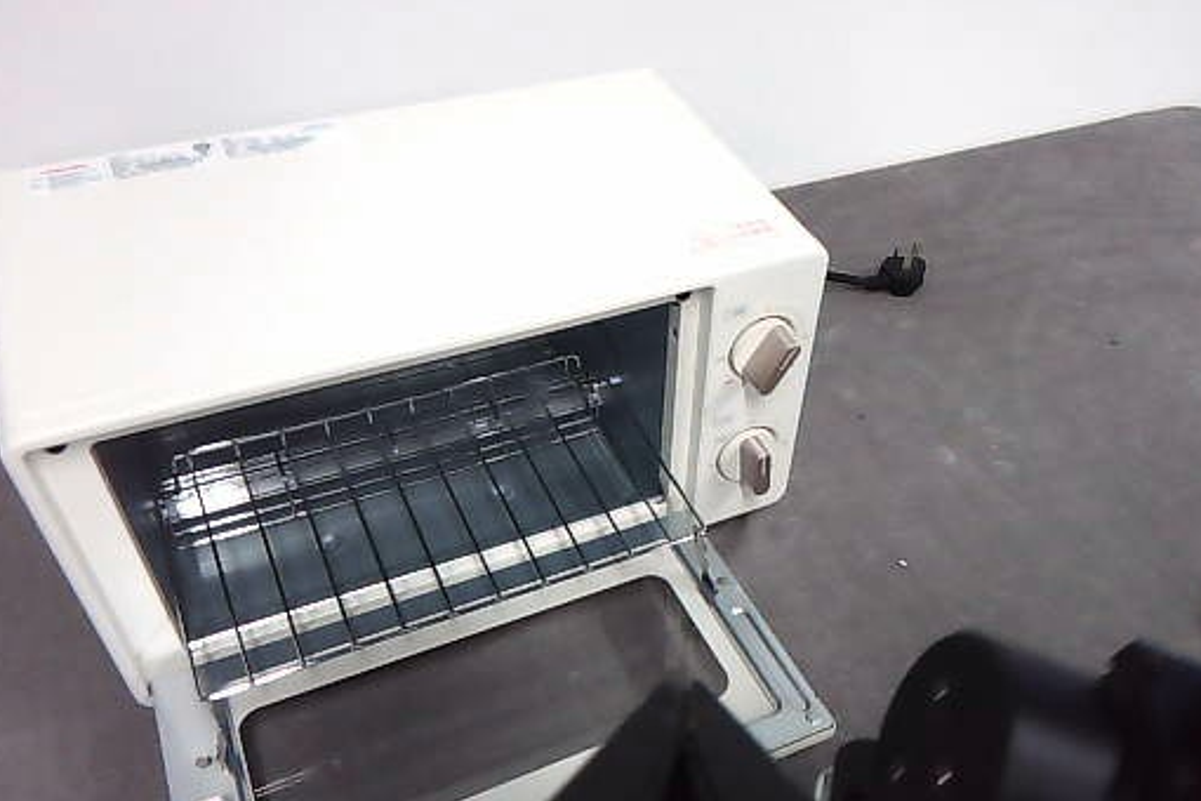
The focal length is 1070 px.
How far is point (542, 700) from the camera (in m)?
0.571
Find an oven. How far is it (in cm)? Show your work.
Location: (377, 217)
Edges: (59, 566), (794, 452)
Span in pixels = √((794 - 59)² + (566 - 452)²) = 744 px
True span ≈ 36.4 cm
Depth = focal length · true span / span in pixels = 1070 · 36.4 / 744 = 52.3 cm
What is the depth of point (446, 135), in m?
0.569
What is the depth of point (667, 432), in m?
0.566
